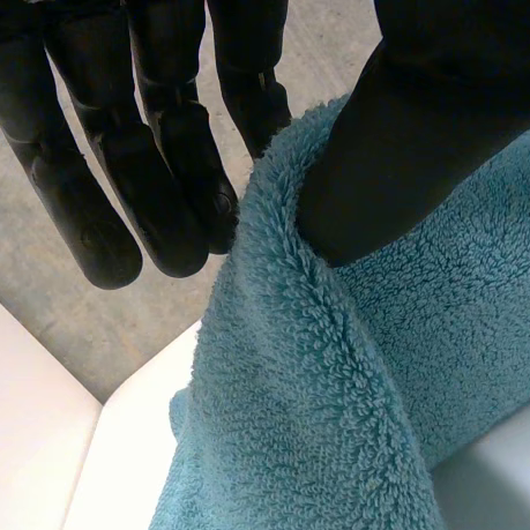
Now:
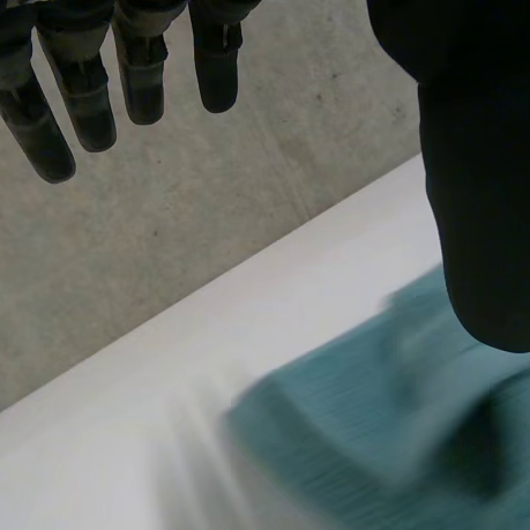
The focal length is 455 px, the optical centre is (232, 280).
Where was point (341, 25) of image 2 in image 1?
out of view
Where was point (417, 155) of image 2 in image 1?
hidden
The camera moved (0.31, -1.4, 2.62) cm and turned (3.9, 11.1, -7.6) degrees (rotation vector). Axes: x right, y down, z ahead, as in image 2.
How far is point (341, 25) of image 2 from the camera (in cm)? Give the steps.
In image 1: out of view, so can't triangulate
Depth ~ 65.4 cm
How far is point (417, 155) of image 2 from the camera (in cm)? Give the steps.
In image 1: hidden, so can't triangulate
Depth ~ 71.4 cm
